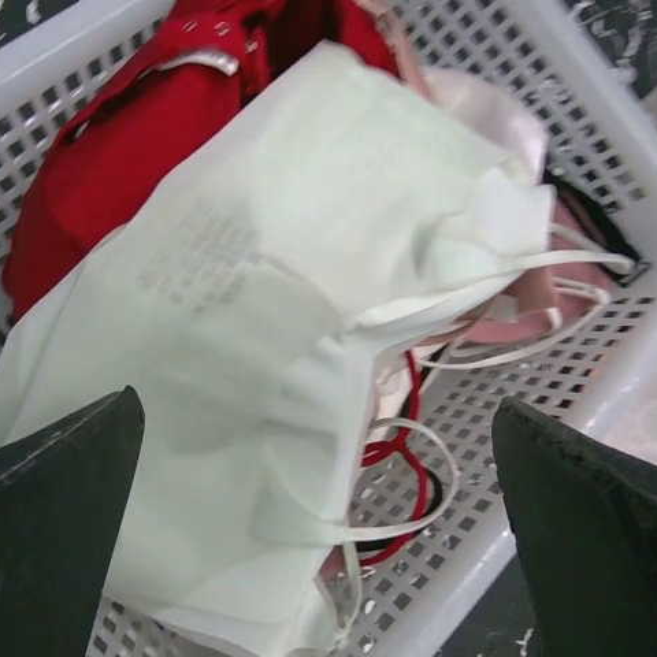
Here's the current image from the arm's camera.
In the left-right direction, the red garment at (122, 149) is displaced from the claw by 2.7 inches left.
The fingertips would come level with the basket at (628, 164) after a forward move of 6.8 inches.
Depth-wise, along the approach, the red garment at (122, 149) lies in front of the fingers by 3.8 inches.
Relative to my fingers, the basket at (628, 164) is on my right.
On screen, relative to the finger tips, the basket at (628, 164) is higher.
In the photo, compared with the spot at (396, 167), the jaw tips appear lower.
